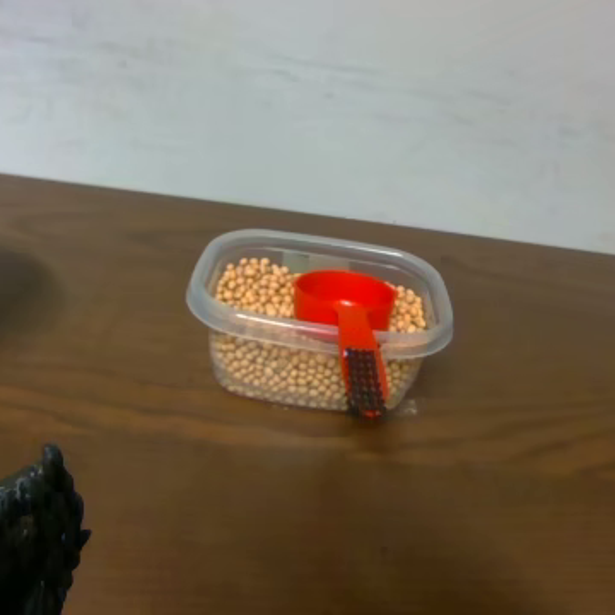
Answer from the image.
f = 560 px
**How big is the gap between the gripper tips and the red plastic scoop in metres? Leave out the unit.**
0.235

